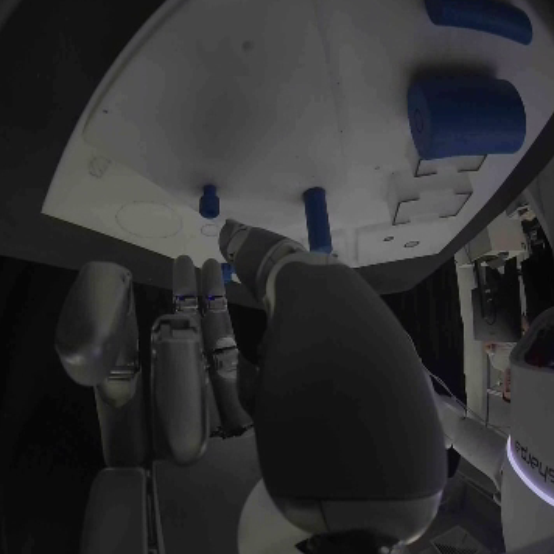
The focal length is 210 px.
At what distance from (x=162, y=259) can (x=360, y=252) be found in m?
0.278

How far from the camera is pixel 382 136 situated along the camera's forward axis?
0.118 metres

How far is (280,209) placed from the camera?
0.163m

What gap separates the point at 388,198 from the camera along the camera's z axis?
17.5 cm

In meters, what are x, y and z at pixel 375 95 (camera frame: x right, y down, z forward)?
(0.054, -0.079, 0.093)

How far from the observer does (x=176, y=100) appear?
7.3cm

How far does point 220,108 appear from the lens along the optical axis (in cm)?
8.2

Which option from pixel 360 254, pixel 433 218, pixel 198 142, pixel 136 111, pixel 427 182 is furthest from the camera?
pixel 360 254

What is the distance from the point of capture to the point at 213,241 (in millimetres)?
231

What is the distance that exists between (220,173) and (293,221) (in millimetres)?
80

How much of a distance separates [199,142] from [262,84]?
39 millimetres

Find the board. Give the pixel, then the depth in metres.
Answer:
[280,78], 0.075 metres

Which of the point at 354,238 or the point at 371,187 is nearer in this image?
the point at 371,187

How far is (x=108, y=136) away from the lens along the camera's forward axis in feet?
0.240

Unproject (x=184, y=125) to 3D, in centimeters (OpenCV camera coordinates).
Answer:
(-4.2, -5.9, 8.5)

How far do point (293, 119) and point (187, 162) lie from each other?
2.34 inches

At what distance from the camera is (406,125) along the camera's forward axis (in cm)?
10.8

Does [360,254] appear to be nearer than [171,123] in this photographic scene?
No
